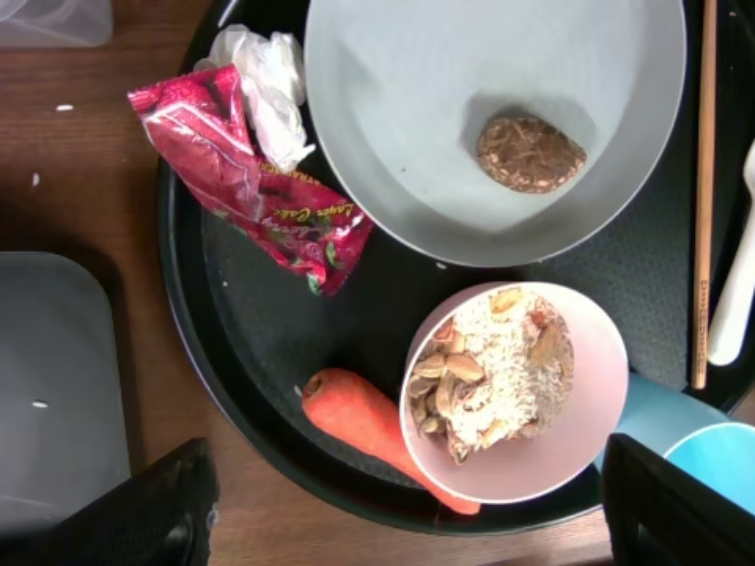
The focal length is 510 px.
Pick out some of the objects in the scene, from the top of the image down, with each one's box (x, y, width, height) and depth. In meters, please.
gray bowl: [305, 0, 381, 267]; 0.249 m
crumpled white tissue: [195, 25, 120, 148]; 0.214 m
red snack wrapper: [129, 66, 244, 228]; 0.203 m
brown round food piece: [477, 116, 110, 77]; 0.243 m
pink bowl: [400, 281, 229, 222]; 0.278 m
orange carrot: [302, 369, 178, 145]; 0.251 m

